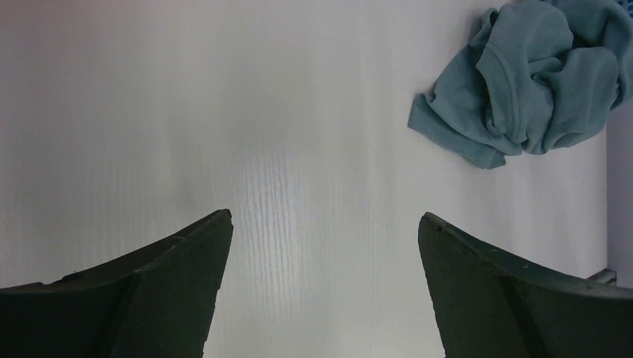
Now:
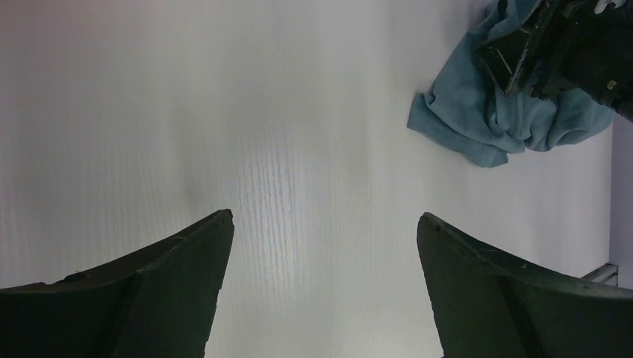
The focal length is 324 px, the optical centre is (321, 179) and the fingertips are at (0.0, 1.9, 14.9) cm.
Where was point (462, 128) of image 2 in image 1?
[462, 128]
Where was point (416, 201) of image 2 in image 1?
[417, 200]
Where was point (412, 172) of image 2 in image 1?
[412, 171]
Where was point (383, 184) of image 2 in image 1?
[384, 182]
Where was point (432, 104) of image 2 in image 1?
[433, 102]
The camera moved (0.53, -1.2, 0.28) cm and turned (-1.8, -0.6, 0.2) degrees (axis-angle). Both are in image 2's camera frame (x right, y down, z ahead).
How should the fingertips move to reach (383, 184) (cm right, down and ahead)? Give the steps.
Same point in image 1: (384, 182)
Lens distortion: small
Corrected for the turn = (384, 182) rotated by (1.8, 0.6, -0.2) degrees = (388, 172)
Disparity in y = 172 − 184 = -12 px
Pixels from centre = 172 − 179 = -7 px
Depth = (focal length × move down − pixels from centre × move ahead) / disparity = (324 × (-1.2) − (-7) × 0.28) / (-12) = (-388.8 − (-1.96)) / (-12) = -386.84 / (-12) = 32.2 cm
Right of the camera = (x − centre x) × depth / focal length = (383 − 321) × 32.2 / 324 = 6.2 cm
Down from the camera = (y − centre y) × depth / focal length = (184 − 179) × 32.2 / 324 = 0.5 cm
Offset = (right, down, depth) − fingertips = (6.2, 0.5, 32.2) − (0.0, 1.9, 14.9) = (6.2, -1.4, 17.3) cm
Would closing now pinch that exact spot? no
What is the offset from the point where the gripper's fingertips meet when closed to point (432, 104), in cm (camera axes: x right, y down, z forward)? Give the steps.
Same point in image 1: (433, 102)
Lens distortion: small, but the point shifts too little to triangulate reliably
Estimated depth ≈ 33.5 cm
Right of the camera = (x − centre x) × depth / focal length = (432 − 321) × 33.5 / 324 = 11.5 cm
Down from the camera = (y − centre y) × depth / focal length = (104 − 179) × 33.5 / 324 = -7.8 cm
Offset = (right, down, depth) − fingertips = (11.5, -7.8, 33.5) − (0.0, 1.9, 14.9) = (11.5, -9.7, 18.6) cm
Would closing now pinch that exact spot? no
